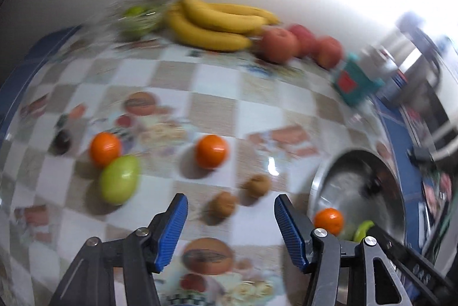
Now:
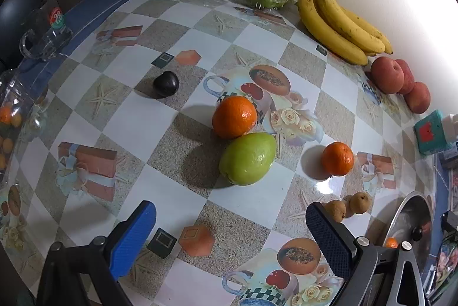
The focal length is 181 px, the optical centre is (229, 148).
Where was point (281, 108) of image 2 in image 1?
[151, 126]
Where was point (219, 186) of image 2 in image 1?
[111, 210]
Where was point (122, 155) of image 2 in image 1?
[49, 205]
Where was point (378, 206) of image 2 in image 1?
[294, 179]
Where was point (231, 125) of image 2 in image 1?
[99, 158]
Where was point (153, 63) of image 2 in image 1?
[56, 125]
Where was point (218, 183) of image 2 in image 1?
[109, 207]
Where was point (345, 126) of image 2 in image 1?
[225, 115]
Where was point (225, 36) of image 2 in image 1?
[103, 81]
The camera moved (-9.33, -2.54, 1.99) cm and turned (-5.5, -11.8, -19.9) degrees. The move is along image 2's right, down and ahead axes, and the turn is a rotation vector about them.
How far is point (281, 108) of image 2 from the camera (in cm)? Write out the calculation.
Same point in image 1: (151, 126)
Lens distortion: too large to triangulate
Estimated depth ≈ 19.3 cm
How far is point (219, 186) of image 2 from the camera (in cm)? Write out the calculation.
Same point in image 1: (111, 210)
Lens distortion: too large to triangulate
Estimated depth ≈ 16.1 cm
